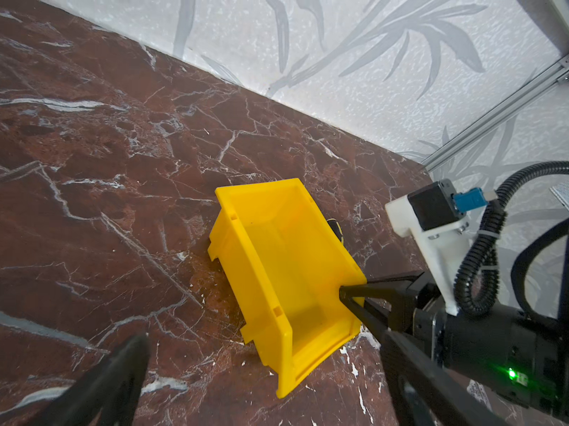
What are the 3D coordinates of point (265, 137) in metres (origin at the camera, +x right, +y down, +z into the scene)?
(-0.038, -0.132, 0.446)

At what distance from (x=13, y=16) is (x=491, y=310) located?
1.993 ft

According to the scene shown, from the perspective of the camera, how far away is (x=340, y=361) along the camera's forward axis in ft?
1.001

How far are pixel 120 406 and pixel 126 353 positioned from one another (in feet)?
0.055

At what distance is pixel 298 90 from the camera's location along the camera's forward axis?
56.3 cm

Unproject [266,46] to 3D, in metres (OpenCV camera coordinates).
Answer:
(-0.039, -0.312, 0.477)

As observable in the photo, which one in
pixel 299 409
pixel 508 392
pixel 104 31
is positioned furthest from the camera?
pixel 104 31

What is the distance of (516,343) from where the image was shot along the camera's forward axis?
17.0 centimetres

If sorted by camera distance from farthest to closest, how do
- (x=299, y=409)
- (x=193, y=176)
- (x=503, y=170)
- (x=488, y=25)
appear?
(x=503, y=170) > (x=488, y=25) > (x=193, y=176) > (x=299, y=409)

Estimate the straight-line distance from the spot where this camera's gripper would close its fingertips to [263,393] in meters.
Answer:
0.189

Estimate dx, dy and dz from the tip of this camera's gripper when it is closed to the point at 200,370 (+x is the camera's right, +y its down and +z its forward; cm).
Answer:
(-7.1, 8.8, 12.6)

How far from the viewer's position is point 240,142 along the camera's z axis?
40.4 centimetres

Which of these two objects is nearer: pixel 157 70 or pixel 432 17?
pixel 157 70

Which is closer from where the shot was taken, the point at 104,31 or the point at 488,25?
the point at 104,31

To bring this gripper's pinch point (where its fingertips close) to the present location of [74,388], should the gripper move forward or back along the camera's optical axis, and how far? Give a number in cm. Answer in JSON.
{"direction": "back", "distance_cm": 3.3}

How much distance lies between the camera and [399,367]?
8.7cm

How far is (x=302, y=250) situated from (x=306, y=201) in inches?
2.50

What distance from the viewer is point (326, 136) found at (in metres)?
0.572

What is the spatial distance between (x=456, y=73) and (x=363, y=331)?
2.025 ft

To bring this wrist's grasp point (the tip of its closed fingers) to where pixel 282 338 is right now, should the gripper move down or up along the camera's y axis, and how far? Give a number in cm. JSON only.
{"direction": "down", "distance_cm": 4.6}

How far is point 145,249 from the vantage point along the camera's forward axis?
0.243 metres

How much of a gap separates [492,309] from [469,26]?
59.4cm

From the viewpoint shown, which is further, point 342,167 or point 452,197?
point 342,167

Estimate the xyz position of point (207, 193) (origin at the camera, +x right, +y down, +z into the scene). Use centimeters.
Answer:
(-10.6, -2.5, 31.8)

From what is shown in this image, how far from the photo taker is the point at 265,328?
8.53 inches

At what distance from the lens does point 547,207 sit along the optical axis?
0.629 meters

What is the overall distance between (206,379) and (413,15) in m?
0.661
